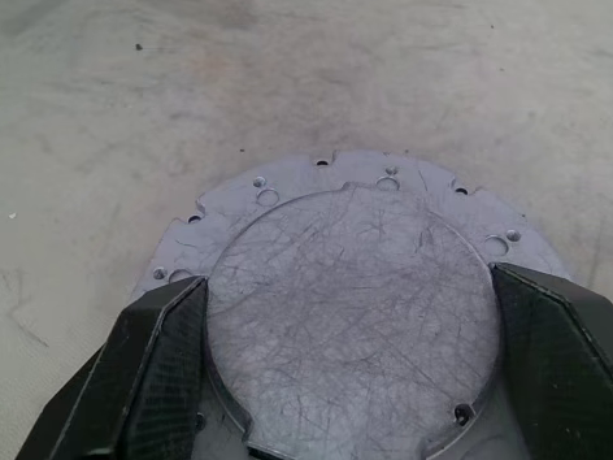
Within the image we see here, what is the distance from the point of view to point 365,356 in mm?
91

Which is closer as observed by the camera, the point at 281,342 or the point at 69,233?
the point at 281,342

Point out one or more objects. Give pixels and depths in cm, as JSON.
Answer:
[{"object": "flat grey lid", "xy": [355, 320], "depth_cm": 9.6}]

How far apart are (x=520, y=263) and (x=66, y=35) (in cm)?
20.0

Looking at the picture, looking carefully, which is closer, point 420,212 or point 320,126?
point 420,212

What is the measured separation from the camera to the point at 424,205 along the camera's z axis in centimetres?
11.3

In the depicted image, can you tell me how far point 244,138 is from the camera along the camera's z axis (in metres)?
0.177

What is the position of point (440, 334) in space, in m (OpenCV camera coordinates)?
(0.025, 0.019, 0.094)

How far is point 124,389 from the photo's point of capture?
6.3cm

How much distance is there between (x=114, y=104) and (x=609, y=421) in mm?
180

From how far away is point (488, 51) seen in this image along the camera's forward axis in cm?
19.9

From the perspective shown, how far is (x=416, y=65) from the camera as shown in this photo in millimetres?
196

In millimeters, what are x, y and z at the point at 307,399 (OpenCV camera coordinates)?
(0, 29, 86)

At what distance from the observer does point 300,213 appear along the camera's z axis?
0.112 metres

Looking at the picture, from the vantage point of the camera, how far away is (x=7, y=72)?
0.666 ft

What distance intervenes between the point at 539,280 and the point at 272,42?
154 millimetres
